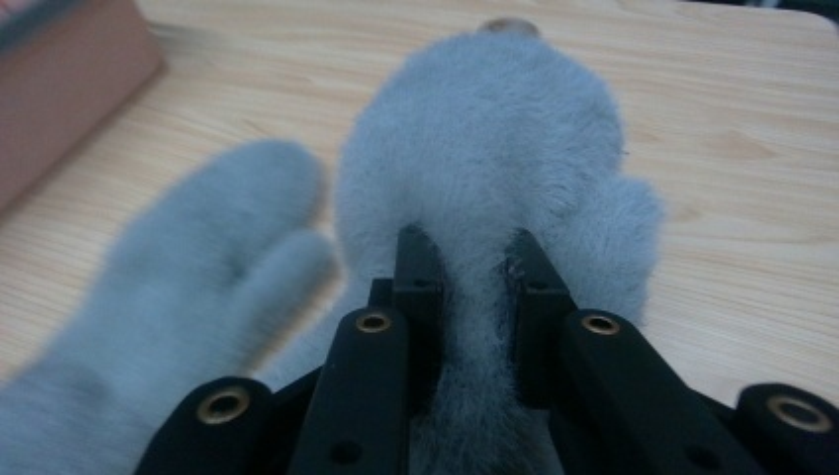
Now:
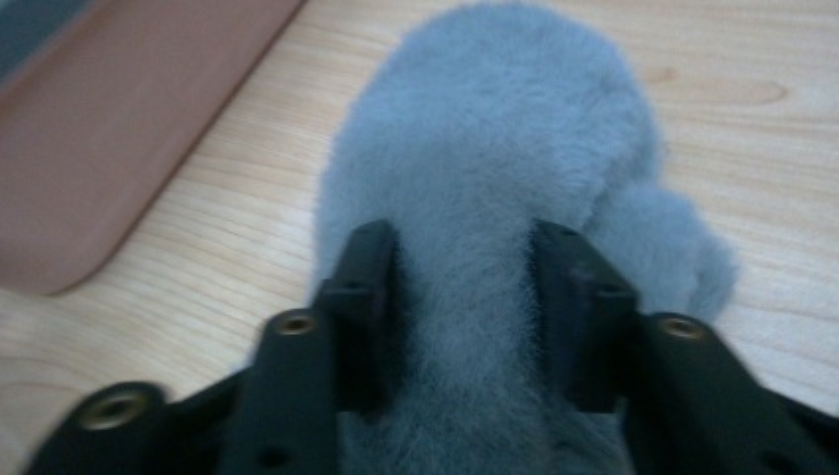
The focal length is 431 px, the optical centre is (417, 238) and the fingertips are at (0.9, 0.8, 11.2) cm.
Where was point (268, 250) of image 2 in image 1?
[74, 260]
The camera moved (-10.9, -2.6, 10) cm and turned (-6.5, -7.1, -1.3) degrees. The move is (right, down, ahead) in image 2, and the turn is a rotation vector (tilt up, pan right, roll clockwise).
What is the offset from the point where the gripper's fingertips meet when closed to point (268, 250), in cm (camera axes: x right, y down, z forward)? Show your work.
In image 1: (74, 260)
Lens distortion: small
Corrected for the turn = (74, 260) rotated by (6.5, 7.1, 1.3) degrees = (153, 205)
Disparity in x = 153 − 268 = -115 px
Pixels from centre = 153 − 417 = -264 px
Depth = (focal length × move right − pixels from centre × move ahead) ÷ disparity = (431 × (-10.9) − (-264) × 10) ÷ (-115) = (-4697.9 − (-2640)) ÷ (-115) = -2057.9 ÷ (-115) = 17.9 cm
Right of the camera = (x − centre x) × depth ÷ focal length = (268 − 417) × 17.9 ÷ 431 = -6.2 cm
Down from the camera = (y − centre y) × depth ÷ focal length = (250 − 238) × 17.9 ÷ 431 = 0.5 cm
From the fingertips = (right, down, depth) − fingertips = (-6.2, 0.5, 17.9) − (0.9, 0.8, 11.2) = (-7.1, -0.3, 6.7) cm
Would closing now pinch that exact spot? no
